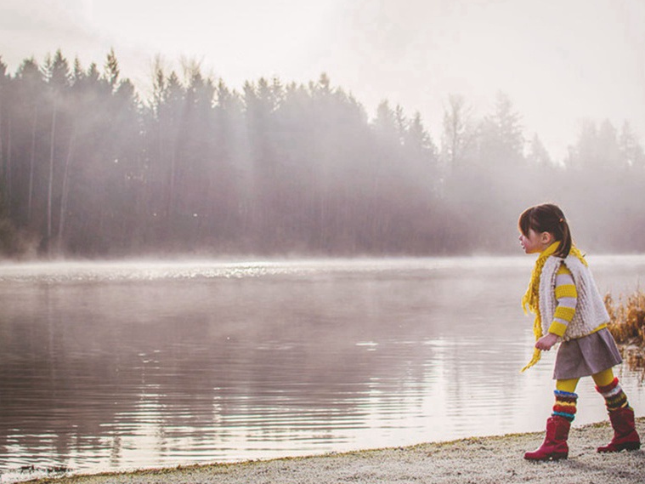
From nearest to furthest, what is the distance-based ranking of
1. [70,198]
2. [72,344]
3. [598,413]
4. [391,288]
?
1. [598,413]
2. [72,344]
3. [391,288]
4. [70,198]

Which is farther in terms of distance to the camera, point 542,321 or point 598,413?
point 598,413

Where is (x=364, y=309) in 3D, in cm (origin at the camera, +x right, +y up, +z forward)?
(105, -169, 2118)

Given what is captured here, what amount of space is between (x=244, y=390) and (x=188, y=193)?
179 feet

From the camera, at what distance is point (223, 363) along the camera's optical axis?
12024 millimetres

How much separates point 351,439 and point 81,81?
185 ft

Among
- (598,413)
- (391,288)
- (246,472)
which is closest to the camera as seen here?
(246,472)

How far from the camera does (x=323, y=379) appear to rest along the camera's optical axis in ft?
34.0

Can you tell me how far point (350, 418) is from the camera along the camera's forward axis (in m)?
7.88

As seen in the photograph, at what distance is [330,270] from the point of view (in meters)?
45.9

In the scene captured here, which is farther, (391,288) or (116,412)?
(391,288)

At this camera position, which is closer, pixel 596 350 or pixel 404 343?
pixel 596 350

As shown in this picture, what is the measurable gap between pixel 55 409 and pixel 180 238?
175 ft

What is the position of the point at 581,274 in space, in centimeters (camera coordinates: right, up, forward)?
(168, -21, 545)

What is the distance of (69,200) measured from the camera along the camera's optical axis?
59.4 meters

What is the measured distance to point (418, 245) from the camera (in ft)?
216

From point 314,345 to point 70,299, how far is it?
12.9 metres

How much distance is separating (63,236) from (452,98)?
107 ft

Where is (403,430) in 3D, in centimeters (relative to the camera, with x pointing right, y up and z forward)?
(70, -164, 731)

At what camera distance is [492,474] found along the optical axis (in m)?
4.60

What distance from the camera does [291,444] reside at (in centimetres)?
676

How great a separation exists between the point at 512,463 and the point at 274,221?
197 feet

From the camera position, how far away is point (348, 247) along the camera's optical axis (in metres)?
64.1
